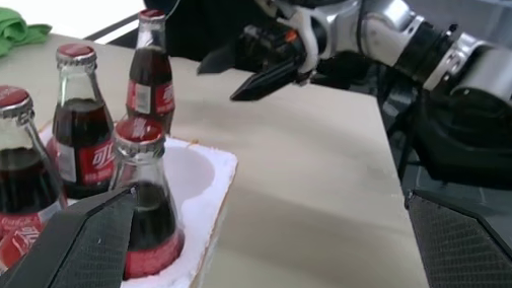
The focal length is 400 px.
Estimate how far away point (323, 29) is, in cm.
40.9
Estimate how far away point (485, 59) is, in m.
0.38
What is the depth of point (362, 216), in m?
0.46
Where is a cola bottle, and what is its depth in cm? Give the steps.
Location: (150, 89)
Edges: (130, 72), (171, 72)
Span in pixels = 171 - 130 = 41 px
Actual span ≈ 4.4 cm
Distance from the camera = focal length * actual span / span in pixels = 400 * 4.4 / 41 = 42.9 cm
